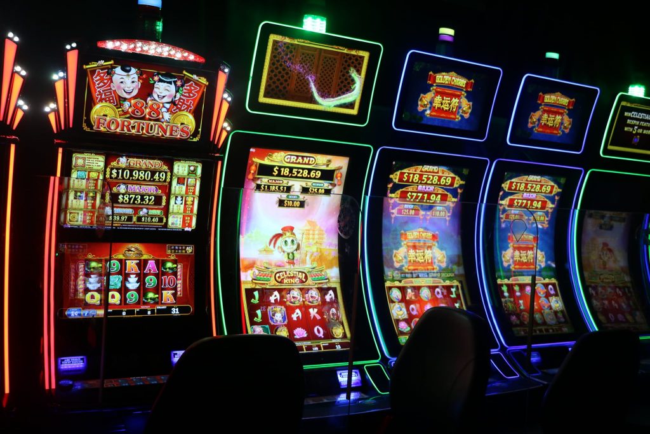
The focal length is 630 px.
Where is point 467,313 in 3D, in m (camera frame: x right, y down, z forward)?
(0.51, 0.35, 2.27)

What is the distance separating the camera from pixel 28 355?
2.65 meters

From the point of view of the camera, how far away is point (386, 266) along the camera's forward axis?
13.4ft

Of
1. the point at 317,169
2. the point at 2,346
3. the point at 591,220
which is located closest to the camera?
the point at 2,346

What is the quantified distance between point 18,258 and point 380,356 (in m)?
2.05

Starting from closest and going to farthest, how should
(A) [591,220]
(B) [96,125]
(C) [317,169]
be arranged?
(B) [96,125], (C) [317,169], (A) [591,220]

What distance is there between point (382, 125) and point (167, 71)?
1.76 m

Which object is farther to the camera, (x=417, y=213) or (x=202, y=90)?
(x=417, y=213)

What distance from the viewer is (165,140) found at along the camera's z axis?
3258 mm

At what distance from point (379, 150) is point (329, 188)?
1.37ft

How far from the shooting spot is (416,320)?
4.01m

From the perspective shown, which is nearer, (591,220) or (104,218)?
(104,218)

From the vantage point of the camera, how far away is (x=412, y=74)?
13.5 ft

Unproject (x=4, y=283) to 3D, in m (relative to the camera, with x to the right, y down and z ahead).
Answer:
(-1.30, 0.27, 2.56)

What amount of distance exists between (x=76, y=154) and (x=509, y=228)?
110 inches

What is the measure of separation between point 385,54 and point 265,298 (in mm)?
2476

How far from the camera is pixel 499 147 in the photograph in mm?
4680

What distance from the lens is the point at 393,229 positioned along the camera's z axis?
4.17 metres

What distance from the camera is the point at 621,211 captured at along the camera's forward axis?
5.52 metres

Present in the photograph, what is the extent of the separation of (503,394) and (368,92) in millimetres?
2022

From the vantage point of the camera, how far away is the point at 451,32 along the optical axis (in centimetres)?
466

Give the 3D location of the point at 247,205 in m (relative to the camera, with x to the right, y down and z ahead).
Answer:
(-0.40, -0.06, 3.30)

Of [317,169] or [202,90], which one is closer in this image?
[202,90]
